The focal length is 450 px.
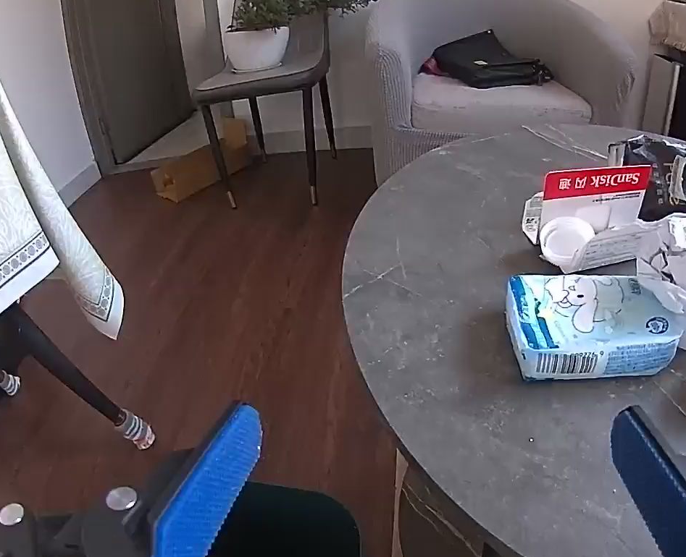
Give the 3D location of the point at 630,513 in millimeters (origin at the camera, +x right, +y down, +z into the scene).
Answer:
(97, 85, 117)

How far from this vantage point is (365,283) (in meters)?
0.24

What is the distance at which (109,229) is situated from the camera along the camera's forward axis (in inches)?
61.61

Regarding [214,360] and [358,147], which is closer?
[214,360]

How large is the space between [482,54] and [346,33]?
55.5 cm

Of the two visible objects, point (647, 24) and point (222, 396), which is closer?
point (222, 396)

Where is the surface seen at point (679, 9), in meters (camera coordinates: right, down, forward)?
(1.131, -0.991, 1.025)

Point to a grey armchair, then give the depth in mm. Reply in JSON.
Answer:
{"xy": [493, 70], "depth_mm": 1108}

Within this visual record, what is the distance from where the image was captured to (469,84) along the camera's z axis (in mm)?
1149

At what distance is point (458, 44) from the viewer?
1284 millimetres

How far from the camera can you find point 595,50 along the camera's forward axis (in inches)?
35.95

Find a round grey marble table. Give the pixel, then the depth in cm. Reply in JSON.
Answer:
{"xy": [480, 439], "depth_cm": 15.6}

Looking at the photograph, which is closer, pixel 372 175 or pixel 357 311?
pixel 357 311

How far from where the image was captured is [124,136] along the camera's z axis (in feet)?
7.09

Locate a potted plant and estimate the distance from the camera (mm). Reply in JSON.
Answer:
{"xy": [270, 27], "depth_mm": 1172}

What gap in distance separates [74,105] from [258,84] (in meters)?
1.31

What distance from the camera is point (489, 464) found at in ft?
0.48

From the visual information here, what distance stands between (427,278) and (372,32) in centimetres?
94.6

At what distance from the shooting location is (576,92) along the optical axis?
1042 millimetres

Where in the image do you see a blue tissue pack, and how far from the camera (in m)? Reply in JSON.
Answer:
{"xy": [588, 325], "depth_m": 0.175}

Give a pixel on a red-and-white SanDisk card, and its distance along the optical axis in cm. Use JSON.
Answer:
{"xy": [595, 189], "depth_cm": 22.1}

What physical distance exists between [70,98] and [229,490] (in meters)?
2.37
